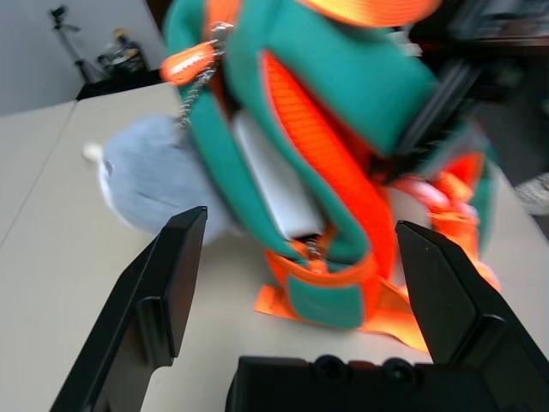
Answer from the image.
Query: Which one is closer to the lens, the point at (459,314) or the point at (93,364), in this image? Reply in plain English.
Result: Looks like the point at (93,364).
Query: How far back from the lens is the point at (492,299)? Reply in plain English.
Result: Looks like 7.9 cm.
Query: Measure the straight-line distance from the point at (501,376) to the point at (492,299). Reply in plain English.
Result: My estimate is 1.6 cm.
Query: Along the viewing direction, how far away is the point at (513,337)? Reply in plain English.
Result: Looks like 7.1 cm.
Query: Distance of the point at (157,323) relative to the point at (165,275)? Reply in plain English.
Result: My estimate is 1.1 cm.
Query: Camera distance of the point at (157,323)? Reply in plain English.
Result: Close to 8.1 cm.
Query: Depth estimate for the point at (501,376), please. Reply in plain English.
Result: The depth is 7.3 cm.
Query: Checking: how far is the point at (165,275) from my camera right now? Reply in plain English.
Result: About 8.4 cm.
